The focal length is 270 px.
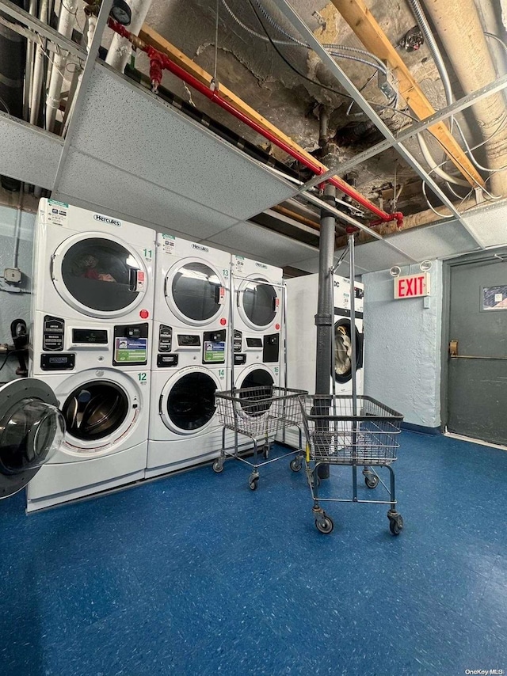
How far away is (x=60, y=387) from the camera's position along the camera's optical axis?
5.47ft

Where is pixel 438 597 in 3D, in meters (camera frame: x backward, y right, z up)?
(-1.19, 0.82, -1.15)

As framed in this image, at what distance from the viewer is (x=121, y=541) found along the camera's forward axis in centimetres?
147

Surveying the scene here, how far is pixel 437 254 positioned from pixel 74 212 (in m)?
3.86

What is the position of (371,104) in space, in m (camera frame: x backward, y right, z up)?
(-1.80, 0.79, 1.57)

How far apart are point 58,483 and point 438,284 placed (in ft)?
14.4

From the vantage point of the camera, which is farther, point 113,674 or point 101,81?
point 101,81

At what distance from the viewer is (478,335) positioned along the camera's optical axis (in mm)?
3311

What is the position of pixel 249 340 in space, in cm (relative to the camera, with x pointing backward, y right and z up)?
(-264, -4, -3)

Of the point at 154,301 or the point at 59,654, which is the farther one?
the point at 154,301

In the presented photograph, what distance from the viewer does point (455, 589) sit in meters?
1.23

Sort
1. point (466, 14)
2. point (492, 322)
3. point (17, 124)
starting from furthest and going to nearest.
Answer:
point (492, 322) > point (17, 124) > point (466, 14)

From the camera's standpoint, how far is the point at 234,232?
2.96 metres

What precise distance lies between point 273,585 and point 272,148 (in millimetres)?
3009

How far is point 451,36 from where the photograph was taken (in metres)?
1.19

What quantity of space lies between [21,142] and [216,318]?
169 cm

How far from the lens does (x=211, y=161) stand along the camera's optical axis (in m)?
1.80

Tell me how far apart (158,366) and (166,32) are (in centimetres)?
203

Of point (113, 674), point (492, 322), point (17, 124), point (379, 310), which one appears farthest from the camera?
point (379, 310)

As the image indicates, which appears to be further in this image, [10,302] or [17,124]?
[10,302]

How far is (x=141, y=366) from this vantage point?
2008 mm

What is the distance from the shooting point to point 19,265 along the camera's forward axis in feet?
8.02

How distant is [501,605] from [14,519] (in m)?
2.55
